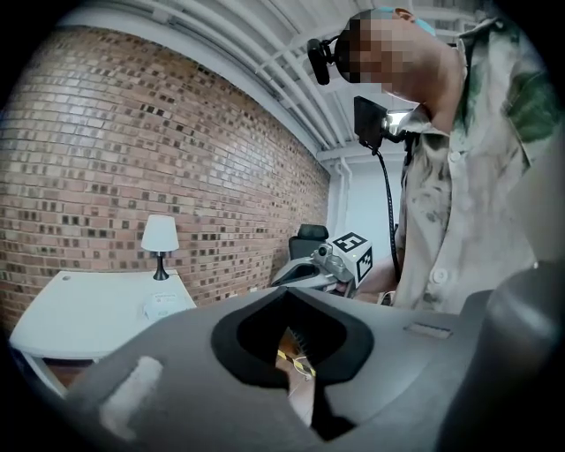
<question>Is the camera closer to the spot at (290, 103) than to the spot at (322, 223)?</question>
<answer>Yes</answer>
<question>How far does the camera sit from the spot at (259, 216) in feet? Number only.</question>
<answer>4.1</answer>
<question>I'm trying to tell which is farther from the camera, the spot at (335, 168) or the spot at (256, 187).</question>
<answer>spot at (335, 168)</answer>
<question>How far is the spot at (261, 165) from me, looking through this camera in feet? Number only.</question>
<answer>4.0</answer>
